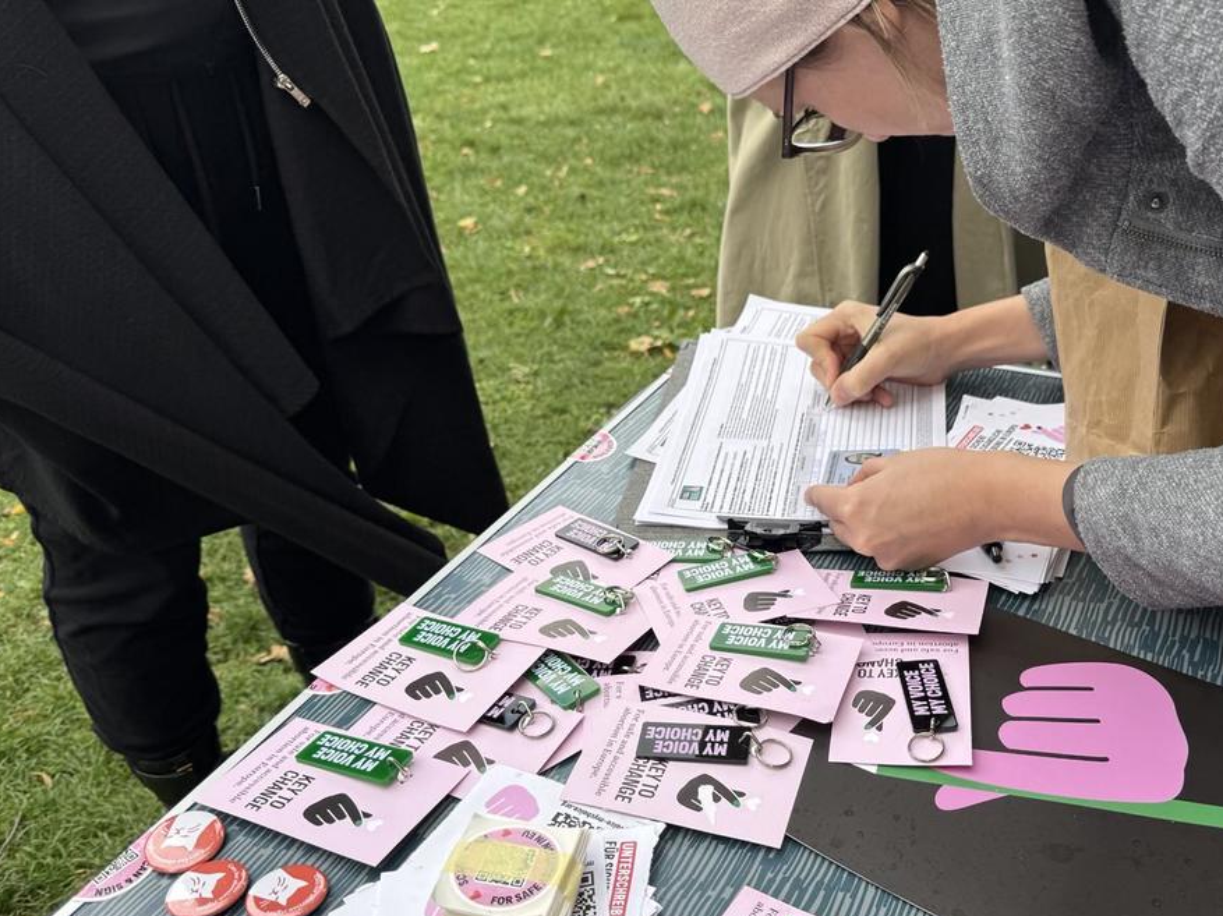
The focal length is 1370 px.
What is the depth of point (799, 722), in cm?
83.1
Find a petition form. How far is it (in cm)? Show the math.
Position in the image: (773, 434)
Edge pixels: (660, 458), (944, 400)
Size in pixels = √((944 − 660)² + (458 − 400)²) = 290 px
True size ≈ 22.8 cm
Depth = focal length × true size / size in pixels = 1370 × 22.8 / 290 = 107.7 cm
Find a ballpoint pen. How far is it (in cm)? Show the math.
Position in the image: (889, 308)
Edge pixels: (845, 370), (926, 251)
Size in pixels = √((926 − 845)² + (370 − 251)²) = 144 px
True size ≈ 11.4 cm
Depth = focal length × true size / size in pixels = 1370 × 11.4 / 144 = 108.5 cm
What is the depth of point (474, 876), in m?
0.716
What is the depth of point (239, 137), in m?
1.097
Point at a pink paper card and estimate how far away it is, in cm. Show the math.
Position in the image: (325, 796)
Edge pixels: (204, 782), (428, 810)
Size in pixels = √((428 − 204)² + (810 − 782)²) = 226 px
True size ≈ 13.1 cm
Depth = focal length × true size / size in pixels = 1370 × 13.1 / 226 = 79.4 cm
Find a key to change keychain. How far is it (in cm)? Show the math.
Position in the image: (710, 745)
Edge pixels: (639, 738), (794, 753)
Size in pixels = √((794 − 639)² + (753 − 738)²) = 156 px
True size ≈ 9.1 cm
Depth = focal length × true size / size in pixels = 1370 × 9.1 / 156 = 79.9 cm
